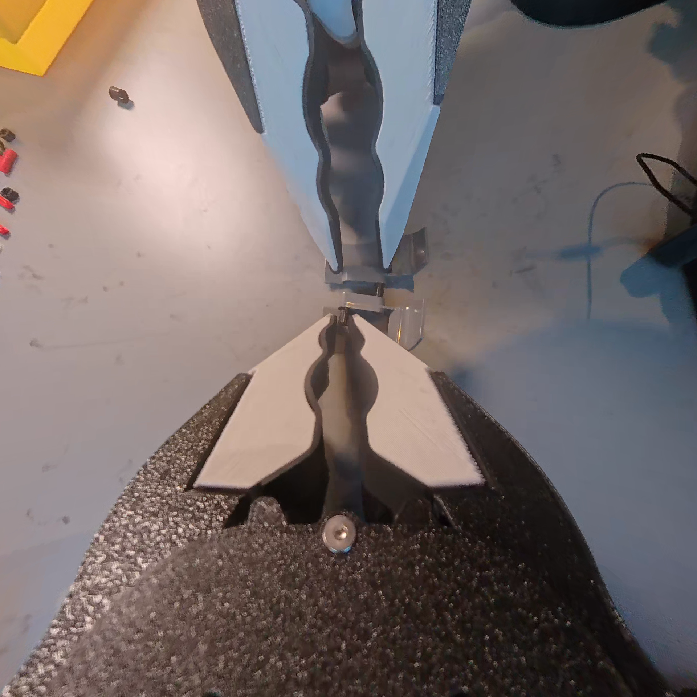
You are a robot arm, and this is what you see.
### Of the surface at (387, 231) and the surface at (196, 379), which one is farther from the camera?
the surface at (196, 379)

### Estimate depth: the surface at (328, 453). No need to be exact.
around 0.14m

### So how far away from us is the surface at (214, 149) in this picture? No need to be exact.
around 0.19m

